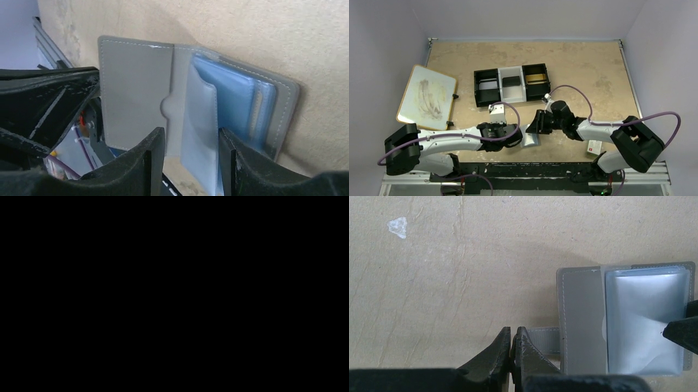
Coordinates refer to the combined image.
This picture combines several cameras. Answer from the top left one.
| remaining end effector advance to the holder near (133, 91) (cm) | 4.5 |
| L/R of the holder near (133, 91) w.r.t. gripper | left |
